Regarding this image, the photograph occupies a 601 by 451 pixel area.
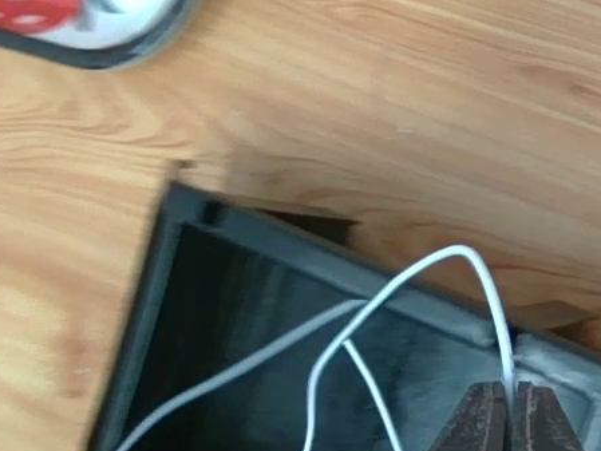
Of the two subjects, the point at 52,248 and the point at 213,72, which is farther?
the point at 52,248

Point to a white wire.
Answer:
(461, 253)

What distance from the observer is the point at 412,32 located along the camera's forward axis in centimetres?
30.5

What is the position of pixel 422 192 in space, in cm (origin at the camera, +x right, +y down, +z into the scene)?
(4.3, -1.2, 30.2)

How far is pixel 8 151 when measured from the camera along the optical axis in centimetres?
38.2

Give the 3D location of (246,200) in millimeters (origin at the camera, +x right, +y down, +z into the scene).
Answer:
(-17, -9, 325)

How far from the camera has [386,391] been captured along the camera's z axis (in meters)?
0.299

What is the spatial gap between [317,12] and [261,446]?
158 mm

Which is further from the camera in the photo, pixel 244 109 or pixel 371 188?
pixel 244 109

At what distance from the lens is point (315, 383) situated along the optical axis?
0.311 m

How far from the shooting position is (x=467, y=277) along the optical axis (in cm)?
29.0

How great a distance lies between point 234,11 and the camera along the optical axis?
1.106 ft

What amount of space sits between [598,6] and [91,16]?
0.626 feet

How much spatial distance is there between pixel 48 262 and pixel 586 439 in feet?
0.804

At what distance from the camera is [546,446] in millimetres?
104

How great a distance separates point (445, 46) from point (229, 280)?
0.363ft

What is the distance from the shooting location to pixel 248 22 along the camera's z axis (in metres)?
0.335

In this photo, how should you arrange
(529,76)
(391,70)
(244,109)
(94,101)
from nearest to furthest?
(529,76), (391,70), (244,109), (94,101)
